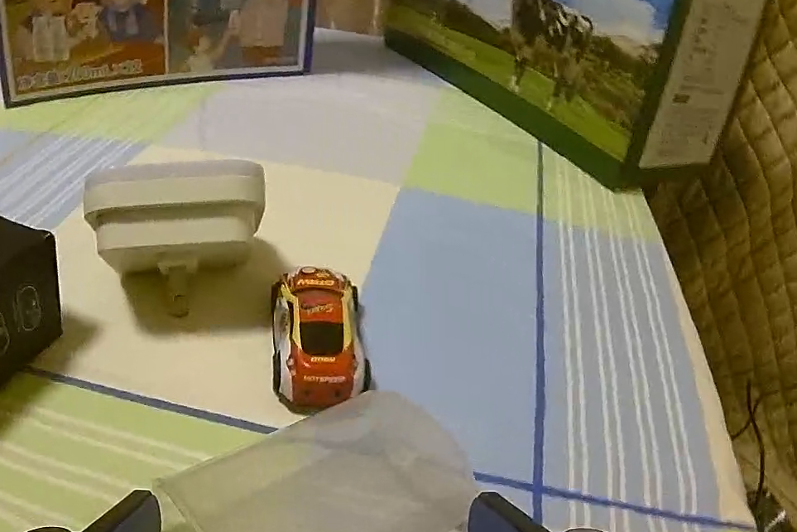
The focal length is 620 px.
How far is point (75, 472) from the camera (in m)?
0.18
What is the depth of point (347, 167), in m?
0.33
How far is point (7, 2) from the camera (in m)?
0.32
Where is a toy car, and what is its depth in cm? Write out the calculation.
Location: (323, 365)
Endpoints: (274, 337), (359, 336)
Size in the image = √((359 - 274)² + (337 - 336)²) = 85 px
True size ≈ 2.8 cm
Distance = focal length · true size / size in the image = 620 · 2.8 / 85 = 20.4 cm
